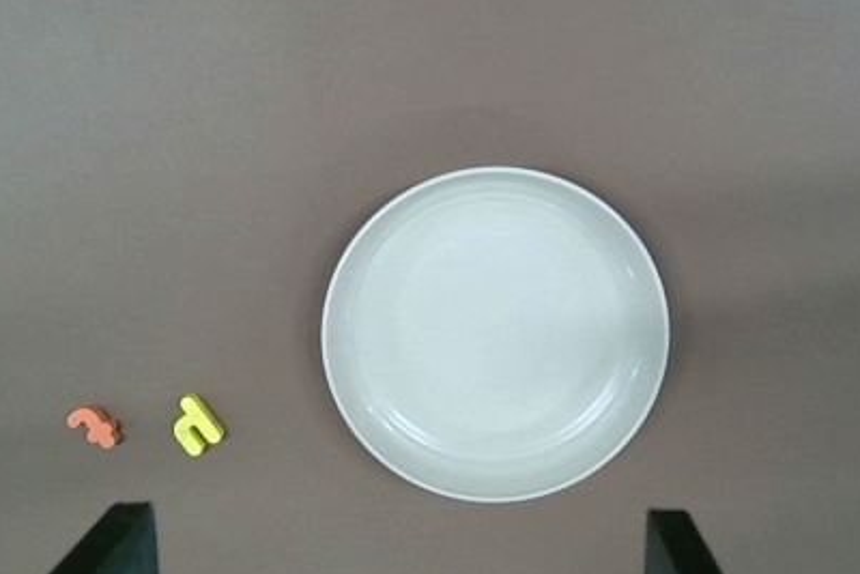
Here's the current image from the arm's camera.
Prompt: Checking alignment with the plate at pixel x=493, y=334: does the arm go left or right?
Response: Right

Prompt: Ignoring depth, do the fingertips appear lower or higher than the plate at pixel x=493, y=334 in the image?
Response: Lower

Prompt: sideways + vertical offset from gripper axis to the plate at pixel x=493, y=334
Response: 3.2 cm right and 4.3 cm down

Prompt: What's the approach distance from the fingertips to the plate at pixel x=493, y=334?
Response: About 32.7 cm

